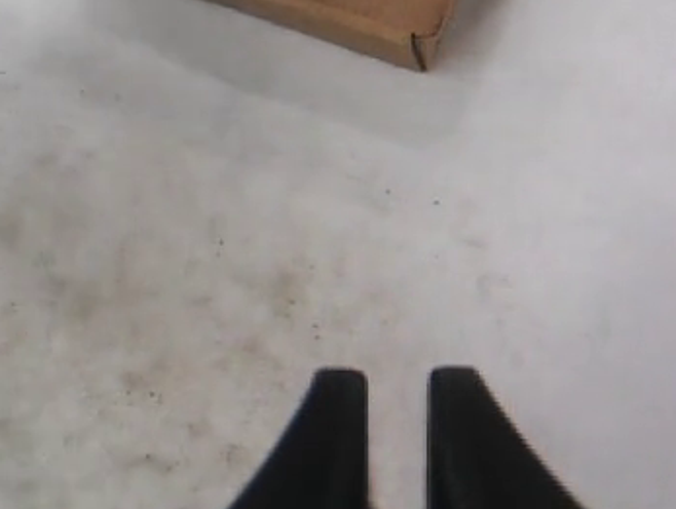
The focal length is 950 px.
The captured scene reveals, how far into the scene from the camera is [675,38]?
1.150ft

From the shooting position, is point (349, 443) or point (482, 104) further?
point (482, 104)

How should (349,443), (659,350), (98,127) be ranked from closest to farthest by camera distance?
(349,443), (659,350), (98,127)

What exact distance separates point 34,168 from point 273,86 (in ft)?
0.328

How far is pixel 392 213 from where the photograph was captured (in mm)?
361

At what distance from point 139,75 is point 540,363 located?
0.192m

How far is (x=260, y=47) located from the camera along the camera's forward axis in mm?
378

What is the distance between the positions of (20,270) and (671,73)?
26.0 cm

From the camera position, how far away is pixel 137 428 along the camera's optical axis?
36.7 cm

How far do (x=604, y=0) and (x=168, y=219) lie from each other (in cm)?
18.8

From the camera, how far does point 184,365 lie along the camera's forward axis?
0.367 metres

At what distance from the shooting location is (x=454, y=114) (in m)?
0.362

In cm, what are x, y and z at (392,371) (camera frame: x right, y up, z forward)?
(2.0, -4.2, 35.4)

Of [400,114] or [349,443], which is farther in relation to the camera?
[400,114]

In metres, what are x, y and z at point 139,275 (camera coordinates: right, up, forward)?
(-0.076, -0.008, 0.374)

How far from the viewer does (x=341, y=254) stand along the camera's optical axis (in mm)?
362

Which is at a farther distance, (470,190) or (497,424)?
(470,190)

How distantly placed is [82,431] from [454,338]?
0.466ft

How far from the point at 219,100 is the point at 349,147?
5.6 cm

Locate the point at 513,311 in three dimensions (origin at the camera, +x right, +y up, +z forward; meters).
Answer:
(0.064, -0.021, 0.349)

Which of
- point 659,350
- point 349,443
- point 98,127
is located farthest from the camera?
point 98,127

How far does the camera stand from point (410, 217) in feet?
1.180

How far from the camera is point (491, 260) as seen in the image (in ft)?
1.157
